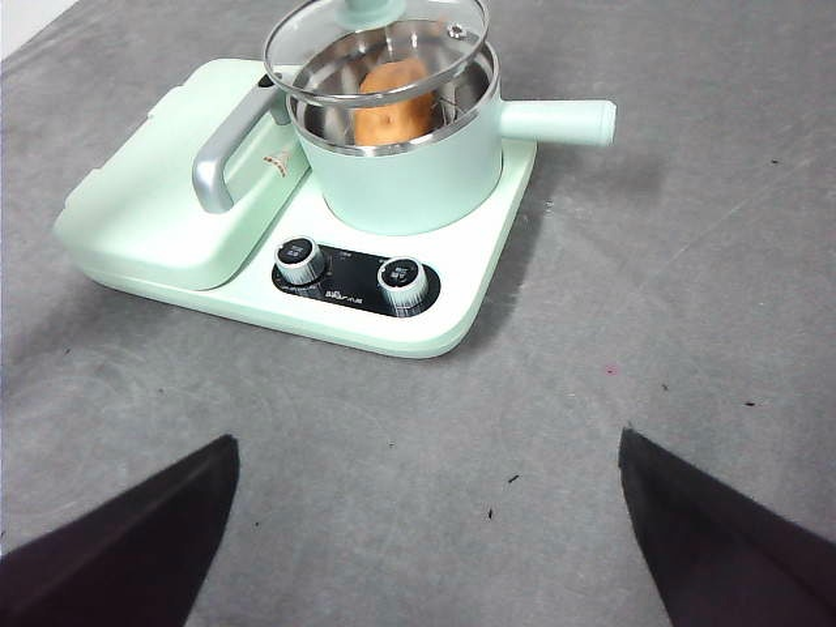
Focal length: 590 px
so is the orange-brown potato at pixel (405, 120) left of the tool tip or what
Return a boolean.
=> true
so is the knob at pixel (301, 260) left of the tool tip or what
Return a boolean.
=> true
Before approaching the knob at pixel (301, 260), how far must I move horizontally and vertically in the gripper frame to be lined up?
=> 9.3 cm left, 4.8 cm down
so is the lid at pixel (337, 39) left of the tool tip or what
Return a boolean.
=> true
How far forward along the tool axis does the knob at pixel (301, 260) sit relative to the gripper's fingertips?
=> 30.9 cm
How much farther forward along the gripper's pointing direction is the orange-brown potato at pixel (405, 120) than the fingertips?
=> 33.8 cm
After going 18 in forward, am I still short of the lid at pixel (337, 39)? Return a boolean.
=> false
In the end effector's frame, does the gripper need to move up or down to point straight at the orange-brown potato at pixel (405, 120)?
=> up
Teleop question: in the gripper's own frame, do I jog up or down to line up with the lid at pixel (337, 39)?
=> up
